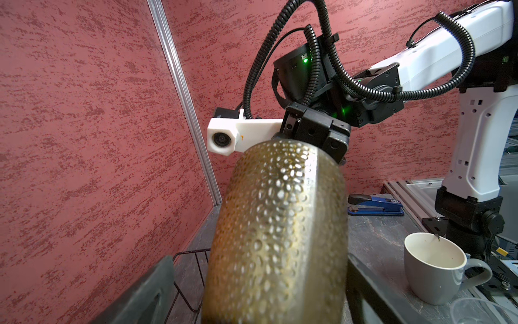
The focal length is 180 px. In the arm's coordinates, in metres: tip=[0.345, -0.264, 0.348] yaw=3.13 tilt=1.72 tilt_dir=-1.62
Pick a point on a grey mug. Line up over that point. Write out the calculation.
Grey mug: pixel (439, 284)
Spot straight below the gripper: (257, 263)
Error right in the picture: about 0.257 m
Error up in the picture: about 0.163 m (measured in the arm's xy plane; from this camera angle, the point appears below the landing spot)
Picture right, in the arm's axes = (cos(yaw), sin(yaw)) = (cos(3.13), sin(3.13)) = (-1.000, 0.012)
Picture up, in the arm's axes = (-sin(yaw), cos(yaw)) = (-0.012, -1.000)
Move = error right * picture right + error up * picture up = 0.257 * (-1.000, 0.012) + 0.163 * (-0.012, -1.000) = (-0.259, -0.160) m
New position = tip + move = (0.345, -0.264) + (-0.259, -0.160) = (0.086, -0.424) m
Distance to move = sqrt((-0.259)^2 + (-0.160)^2) = 0.304 m
Already lined up (within 0.02 m)? 0.304 >= 0.02, so no
